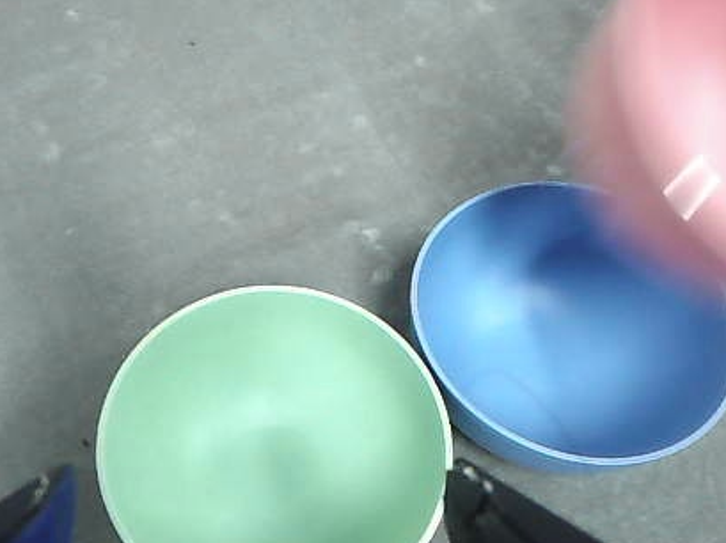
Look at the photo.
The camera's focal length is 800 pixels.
[INFO] the blue bowl at (574, 359) width (real) (centimeters): 14.5
[INFO] the green bowl at (274, 426) camera distance (centimeters): 41.0
[INFO] sensor-to-blue bowl at (574, 359) distance (centimeters): 42.5
